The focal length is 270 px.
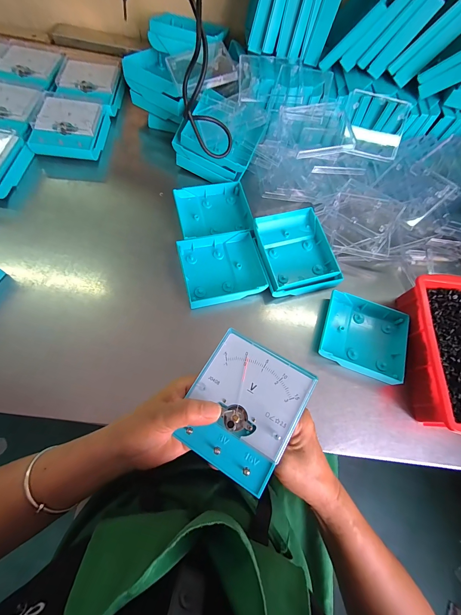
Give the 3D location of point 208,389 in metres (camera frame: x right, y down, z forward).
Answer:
(-0.021, 0.079, 0.254)

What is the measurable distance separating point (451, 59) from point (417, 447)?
0.554m

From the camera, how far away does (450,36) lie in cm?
38.6

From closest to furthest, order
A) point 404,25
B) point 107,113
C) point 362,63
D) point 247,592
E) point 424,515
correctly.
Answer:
point 247,592 < point 404,25 < point 362,63 < point 107,113 < point 424,515

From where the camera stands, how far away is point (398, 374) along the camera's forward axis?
355mm

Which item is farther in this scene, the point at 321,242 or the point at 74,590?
the point at 321,242

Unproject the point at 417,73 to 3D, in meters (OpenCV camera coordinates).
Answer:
(0.295, -0.370, 0.425)

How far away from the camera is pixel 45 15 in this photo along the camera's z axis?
0.515 metres

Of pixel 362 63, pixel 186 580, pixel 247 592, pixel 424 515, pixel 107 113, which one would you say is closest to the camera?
pixel 247 592

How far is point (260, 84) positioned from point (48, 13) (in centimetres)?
44.8

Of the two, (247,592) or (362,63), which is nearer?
(247,592)

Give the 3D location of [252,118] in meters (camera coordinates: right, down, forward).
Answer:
(0.037, -0.312, 0.445)

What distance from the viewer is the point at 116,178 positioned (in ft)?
1.491

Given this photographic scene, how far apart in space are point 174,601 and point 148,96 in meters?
0.650

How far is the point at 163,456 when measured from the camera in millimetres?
259

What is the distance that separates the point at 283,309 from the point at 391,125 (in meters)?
0.375

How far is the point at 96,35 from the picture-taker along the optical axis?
51.8 centimetres

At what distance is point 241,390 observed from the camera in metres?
0.252

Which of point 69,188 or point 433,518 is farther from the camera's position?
point 433,518

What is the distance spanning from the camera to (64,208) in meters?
0.427

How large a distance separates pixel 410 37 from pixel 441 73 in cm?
7.1

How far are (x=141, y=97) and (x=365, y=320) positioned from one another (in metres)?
0.531

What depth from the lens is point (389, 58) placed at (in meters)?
0.418
